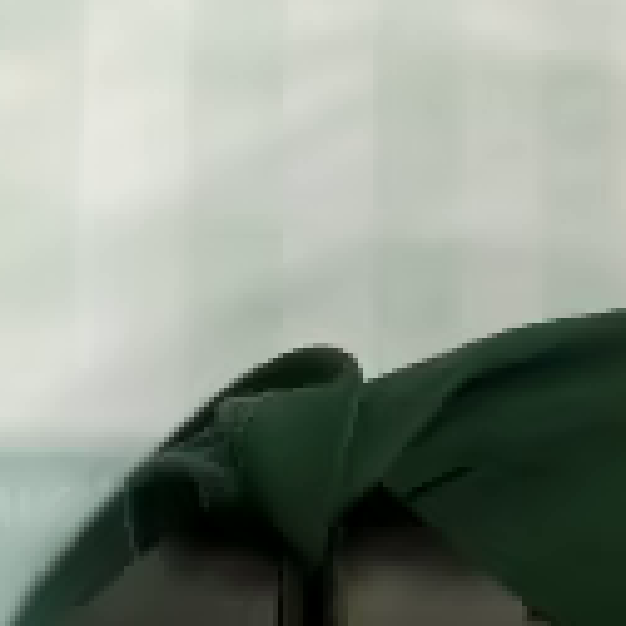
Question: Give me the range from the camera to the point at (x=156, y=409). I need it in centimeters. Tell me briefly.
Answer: From where the picture was taken, the point at (x=156, y=409) is about 41.0 centimeters away.

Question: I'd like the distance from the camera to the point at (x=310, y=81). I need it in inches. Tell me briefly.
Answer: The point at (x=310, y=81) lies at roughly 17.6 inches from the camera.

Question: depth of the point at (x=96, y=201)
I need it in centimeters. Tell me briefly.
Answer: The point at (x=96, y=201) is at a depth of 41.0 centimeters.

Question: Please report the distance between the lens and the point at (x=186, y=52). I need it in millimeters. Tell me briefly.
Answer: The range from the camera to the point at (x=186, y=52) is 428 millimeters.

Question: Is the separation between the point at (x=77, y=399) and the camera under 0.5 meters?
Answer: yes

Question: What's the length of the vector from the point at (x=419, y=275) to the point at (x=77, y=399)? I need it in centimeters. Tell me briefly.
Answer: The point at (x=419, y=275) and the point at (x=77, y=399) are 14.1 centimeters apart.

